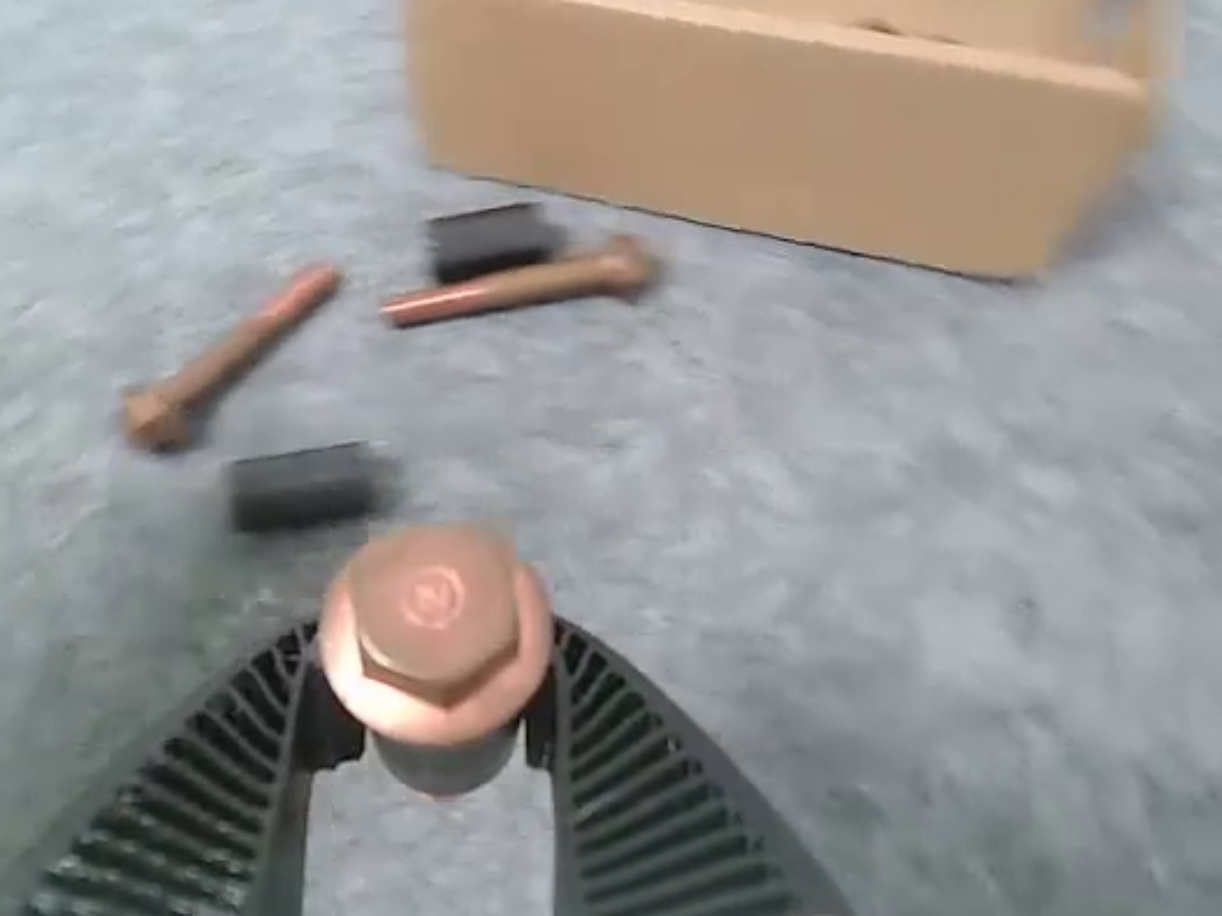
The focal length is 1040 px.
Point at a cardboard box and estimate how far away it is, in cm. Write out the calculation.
Location: (914, 80)
Edge pixels: (411, 84), (1160, 84)
Size in the image = 1160 − 411 = 749 px
Actual size ≈ 19.1 cm
Distance from the camera = focal length × actual size / size in the image = 1040 × 19.1 / 749 = 26.5 cm
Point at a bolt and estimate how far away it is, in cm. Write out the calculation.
Location: (622, 270)
Edge pixels: (410, 326), (649, 259)
Size in the image = √((649 − 410)² + (326 − 259)²) = 248 px
Actual size ≈ 7.0 cm
Distance from the camera = focal length × actual size / size in the image = 1040 × 7.0 / 248 = 29.4 cm
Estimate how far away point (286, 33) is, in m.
0.374
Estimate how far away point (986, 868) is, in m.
0.213
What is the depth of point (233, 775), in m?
0.094
